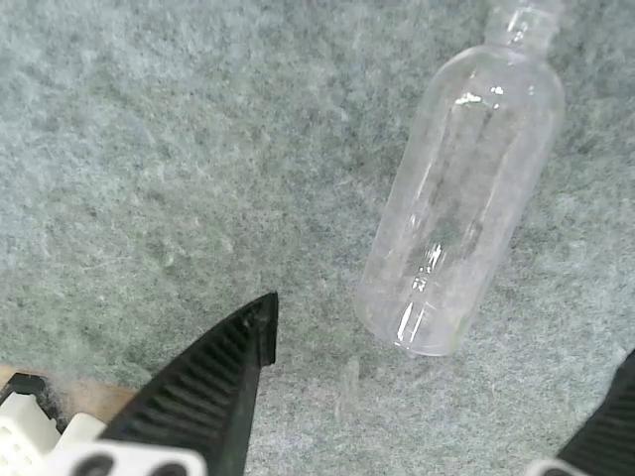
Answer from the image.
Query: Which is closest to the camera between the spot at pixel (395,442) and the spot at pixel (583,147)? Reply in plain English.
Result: Looking at the spot at pixel (395,442) and the spot at pixel (583,147), what sits nearer the lens is the spot at pixel (583,147).
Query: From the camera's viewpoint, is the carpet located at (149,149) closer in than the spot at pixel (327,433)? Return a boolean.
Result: true
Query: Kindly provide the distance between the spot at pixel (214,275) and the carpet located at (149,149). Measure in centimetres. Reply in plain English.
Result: The 3D distance between the spot at pixel (214,275) and the carpet located at (149,149) comes to 5.5 centimeters.
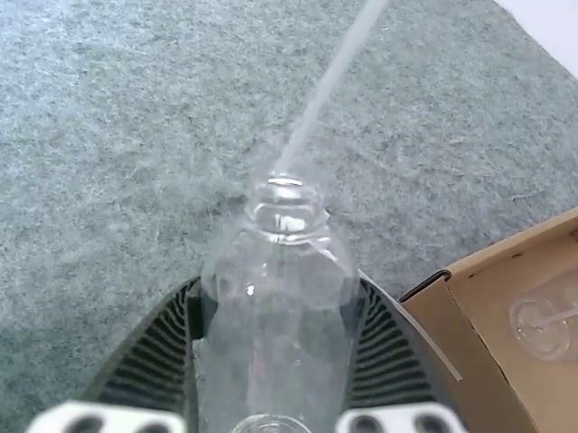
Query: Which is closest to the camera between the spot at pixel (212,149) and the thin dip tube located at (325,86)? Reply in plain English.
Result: Looking at the spot at pixel (212,149) and the thin dip tube located at (325,86), what sits nearer the lens is the spot at pixel (212,149).
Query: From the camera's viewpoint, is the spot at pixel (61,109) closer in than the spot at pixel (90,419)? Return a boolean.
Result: false
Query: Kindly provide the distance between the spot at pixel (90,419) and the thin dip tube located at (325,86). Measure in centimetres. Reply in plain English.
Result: The 3D distance between the spot at pixel (90,419) and the thin dip tube located at (325,86) comes to 26.5 centimeters.
